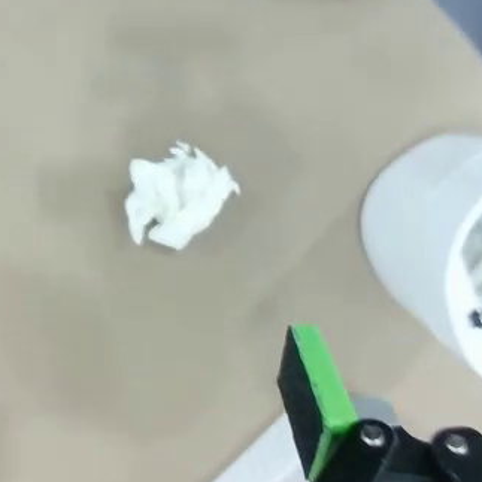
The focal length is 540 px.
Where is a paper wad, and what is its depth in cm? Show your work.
Position in the image: (178, 196)
Endpoints: (130, 233), (206, 157)
Span in pixels = √((206 − 130)² + (233 − 157)²) = 107 px
Actual span ≈ 7.4 cm
Depth = focal length × actual span ÷ span in pixels = 540 × 7.4 ÷ 107 = 37.3 cm
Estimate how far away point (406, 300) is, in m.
0.338
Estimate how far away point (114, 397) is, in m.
0.409
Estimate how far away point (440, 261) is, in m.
0.260
